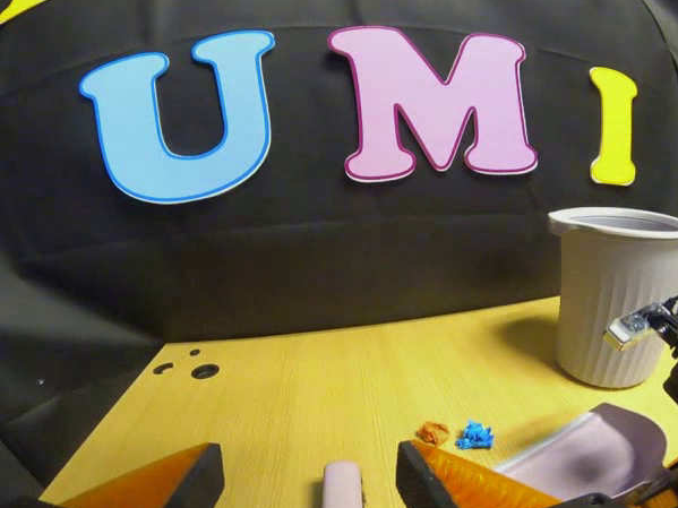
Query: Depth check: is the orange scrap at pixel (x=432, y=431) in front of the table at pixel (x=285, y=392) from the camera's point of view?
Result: yes
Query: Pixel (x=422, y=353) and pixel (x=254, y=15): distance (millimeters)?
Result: The actual distance between pixel (x=422, y=353) and pixel (x=254, y=15) is close to 685 mm.
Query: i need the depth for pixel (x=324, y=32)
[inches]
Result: The z-distance from the camera to pixel (x=324, y=32) is 18.5 in.
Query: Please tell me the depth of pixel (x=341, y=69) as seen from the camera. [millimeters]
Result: Relative to the camera, pixel (x=341, y=69) sits at a depth of 489 mm.
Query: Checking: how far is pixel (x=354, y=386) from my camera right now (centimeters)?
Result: The depth of pixel (x=354, y=386) is 49.0 cm.
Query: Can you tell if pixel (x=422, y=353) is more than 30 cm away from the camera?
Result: yes
